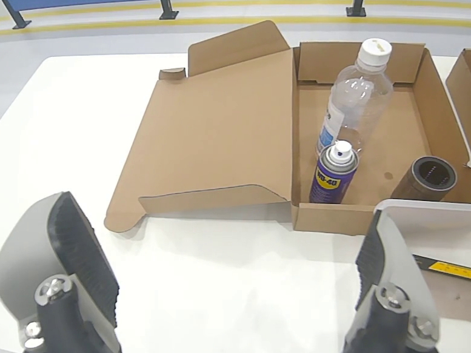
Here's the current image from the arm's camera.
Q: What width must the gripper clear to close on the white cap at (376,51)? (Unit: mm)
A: 29
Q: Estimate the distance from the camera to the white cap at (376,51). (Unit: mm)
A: 280
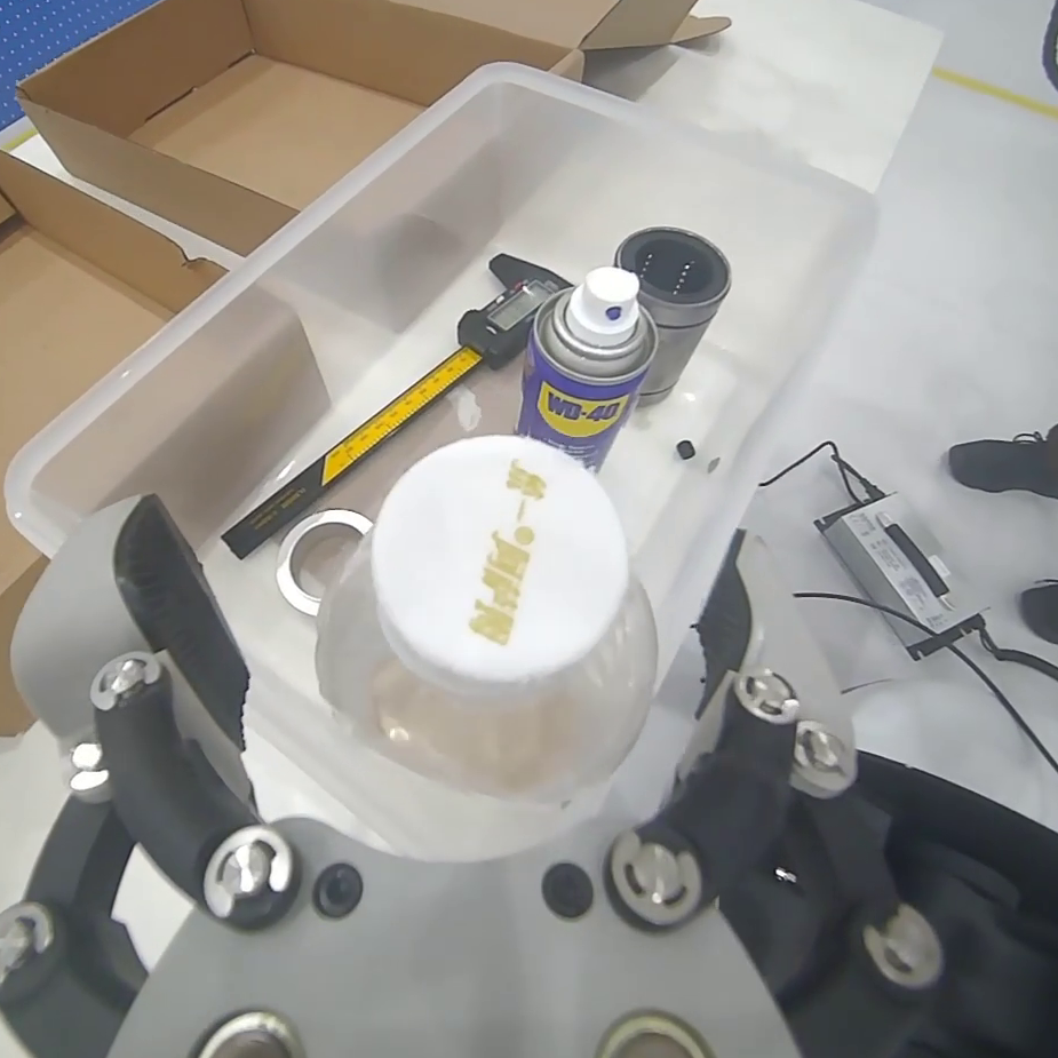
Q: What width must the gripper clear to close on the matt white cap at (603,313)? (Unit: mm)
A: 23
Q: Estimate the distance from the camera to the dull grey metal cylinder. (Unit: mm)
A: 245
